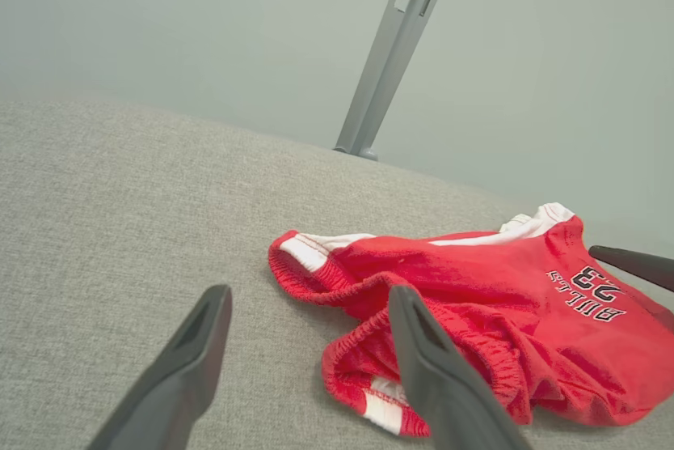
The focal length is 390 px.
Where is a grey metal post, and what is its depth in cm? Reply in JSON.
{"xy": [383, 74], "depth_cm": 64.0}
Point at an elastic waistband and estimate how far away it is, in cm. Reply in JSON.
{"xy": [363, 378], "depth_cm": 19.2}
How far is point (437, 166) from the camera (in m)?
0.77
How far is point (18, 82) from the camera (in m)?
0.33
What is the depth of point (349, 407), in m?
0.19
